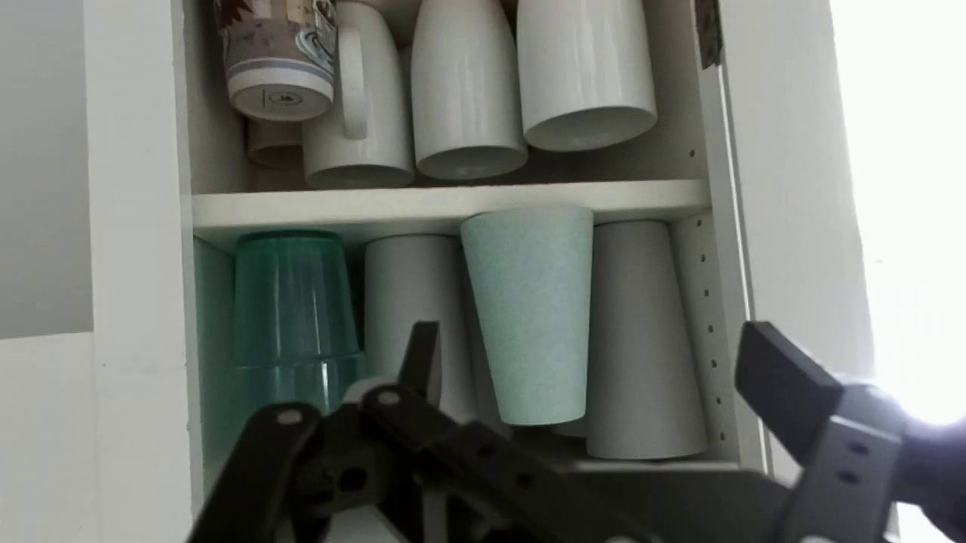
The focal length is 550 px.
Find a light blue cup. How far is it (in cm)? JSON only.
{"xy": [528, 246], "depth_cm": 32.8}
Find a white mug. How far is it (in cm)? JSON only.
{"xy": [589, 102], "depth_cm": 36.7}
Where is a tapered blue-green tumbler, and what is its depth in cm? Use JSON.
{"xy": [296, 340], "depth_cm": 32.8}
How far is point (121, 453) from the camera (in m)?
0.299
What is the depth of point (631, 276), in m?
0.388
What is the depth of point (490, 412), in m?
0.393
